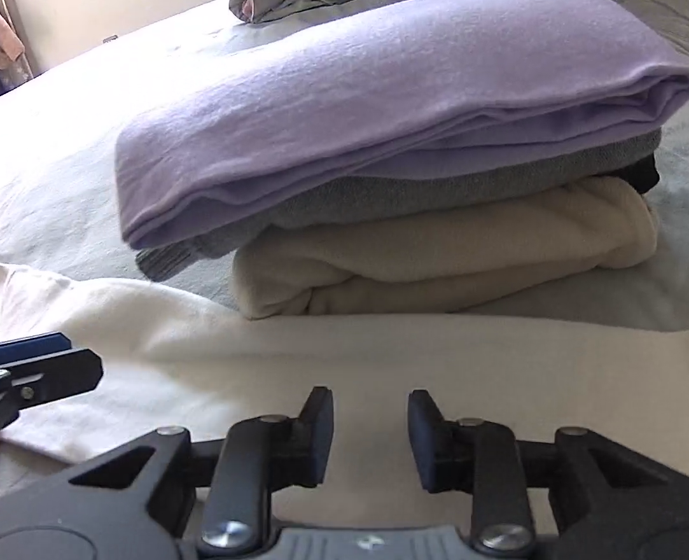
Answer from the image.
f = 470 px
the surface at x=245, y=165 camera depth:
12.3 centimetres
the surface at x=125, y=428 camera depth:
19.4 centimetres
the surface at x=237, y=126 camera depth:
12.8 centimetres
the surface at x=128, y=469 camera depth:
7.6 centimetres
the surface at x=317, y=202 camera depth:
16.0 centimetres
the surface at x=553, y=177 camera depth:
15.9 centimetres
